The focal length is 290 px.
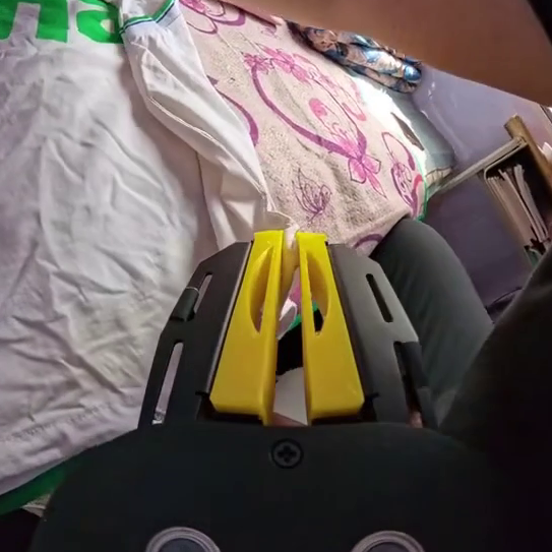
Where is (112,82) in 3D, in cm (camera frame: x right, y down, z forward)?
(-17.5, -19.0, 22.3)

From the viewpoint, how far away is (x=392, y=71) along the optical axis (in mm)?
882

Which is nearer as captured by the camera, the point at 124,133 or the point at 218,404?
the point at 218,404

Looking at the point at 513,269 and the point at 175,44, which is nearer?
the point at 175,44

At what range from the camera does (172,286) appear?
21.0 cm

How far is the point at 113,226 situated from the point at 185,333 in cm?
14.8

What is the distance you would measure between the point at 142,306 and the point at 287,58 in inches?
23.87

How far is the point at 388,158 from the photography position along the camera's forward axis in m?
0.59

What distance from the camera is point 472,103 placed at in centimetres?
98.5

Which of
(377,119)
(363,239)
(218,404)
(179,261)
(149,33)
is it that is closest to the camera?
(218,404)

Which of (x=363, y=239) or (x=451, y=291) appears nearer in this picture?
(x=451, y=291)

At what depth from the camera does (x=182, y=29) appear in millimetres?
315

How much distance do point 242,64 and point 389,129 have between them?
0.53m

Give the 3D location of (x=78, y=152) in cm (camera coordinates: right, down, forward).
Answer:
(-15.6, -8.9, 17.8)

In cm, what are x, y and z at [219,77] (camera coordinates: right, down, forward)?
(-8.7, -28.0, 34.2)

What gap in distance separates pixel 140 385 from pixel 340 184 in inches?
14.71

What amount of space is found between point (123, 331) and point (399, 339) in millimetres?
177

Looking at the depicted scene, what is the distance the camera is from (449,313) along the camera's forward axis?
32.6 cm

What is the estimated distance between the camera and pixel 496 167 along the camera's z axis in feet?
2.50

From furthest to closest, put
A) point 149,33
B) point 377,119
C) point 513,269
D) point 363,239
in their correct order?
point 513,269 → point 377,119 → point 363,239 → point 149,33

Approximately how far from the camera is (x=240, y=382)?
0.07 meters

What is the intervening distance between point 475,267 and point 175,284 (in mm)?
1645

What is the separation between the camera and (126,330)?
0.603 feet
